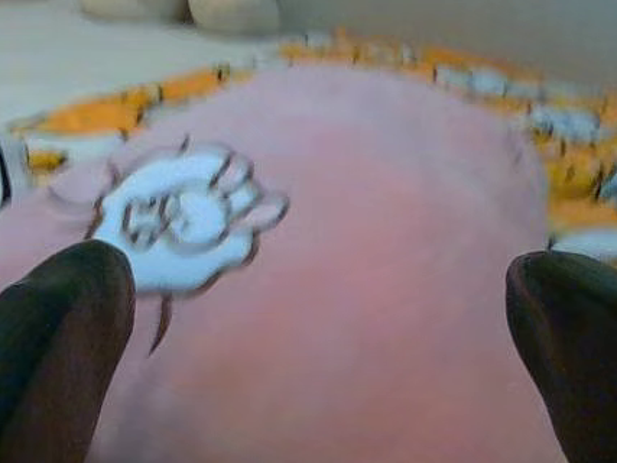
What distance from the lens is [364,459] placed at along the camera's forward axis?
0.532ft

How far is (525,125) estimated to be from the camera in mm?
868

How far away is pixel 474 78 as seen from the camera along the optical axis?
112.3cm

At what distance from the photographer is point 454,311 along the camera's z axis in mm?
196

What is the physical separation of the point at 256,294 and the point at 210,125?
0.11 metres

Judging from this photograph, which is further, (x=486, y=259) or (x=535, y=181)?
(x=535, y=181)

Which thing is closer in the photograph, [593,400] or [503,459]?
[593,400]

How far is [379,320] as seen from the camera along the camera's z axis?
18.4 centimetres

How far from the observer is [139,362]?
17.0cm

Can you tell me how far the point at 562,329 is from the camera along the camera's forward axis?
0.09 meters

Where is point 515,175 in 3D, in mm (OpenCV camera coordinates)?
(110, -30, 318)

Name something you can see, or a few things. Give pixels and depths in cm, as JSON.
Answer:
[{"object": "pillow", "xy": [363, 308], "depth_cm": 18.6}]

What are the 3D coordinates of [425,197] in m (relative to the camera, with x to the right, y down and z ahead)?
(0.047, -0.014, 0.238)

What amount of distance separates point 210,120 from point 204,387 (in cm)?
13.8

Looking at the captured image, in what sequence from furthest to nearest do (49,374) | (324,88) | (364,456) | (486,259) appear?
(324,88) > (486,259) > (364,456) > (49,374)

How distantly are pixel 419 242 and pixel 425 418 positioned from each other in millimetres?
66

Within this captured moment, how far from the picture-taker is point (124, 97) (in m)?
0.73

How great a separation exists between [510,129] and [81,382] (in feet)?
1.19
